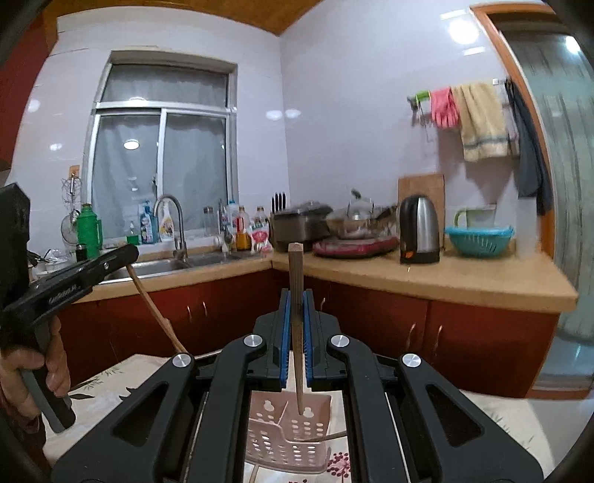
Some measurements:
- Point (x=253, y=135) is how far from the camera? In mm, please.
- That's 1614 millimetres.
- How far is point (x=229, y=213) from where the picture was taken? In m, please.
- That's 1.422 metres.
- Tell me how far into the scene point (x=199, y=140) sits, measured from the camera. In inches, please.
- The depth is 59.9 inches.
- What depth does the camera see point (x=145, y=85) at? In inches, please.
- I'd estimate 47.5 inches.
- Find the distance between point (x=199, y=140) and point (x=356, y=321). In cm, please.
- 161.8 centimetres or so.
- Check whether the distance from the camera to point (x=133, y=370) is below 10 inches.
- nope
